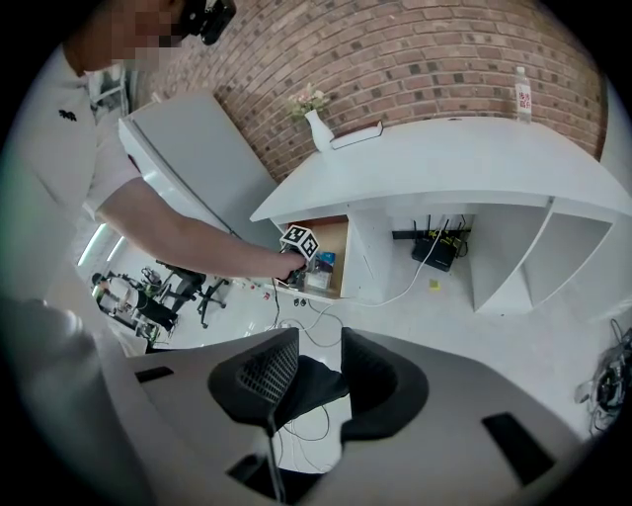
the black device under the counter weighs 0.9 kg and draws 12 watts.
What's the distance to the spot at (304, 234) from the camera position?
Approx. 37.9 cm.
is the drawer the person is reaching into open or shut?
open
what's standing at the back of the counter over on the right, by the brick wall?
it's a clear plastic bottle with a red and white label.
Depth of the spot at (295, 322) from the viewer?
Approx. 108.0 cm.
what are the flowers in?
a white vase
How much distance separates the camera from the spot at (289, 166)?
Approx. 99.1 cm.
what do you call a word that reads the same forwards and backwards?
a palindrome
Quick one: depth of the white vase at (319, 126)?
Approx. 61.6 cm.
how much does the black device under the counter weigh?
the black device under the counter weighs 0.9 kg.
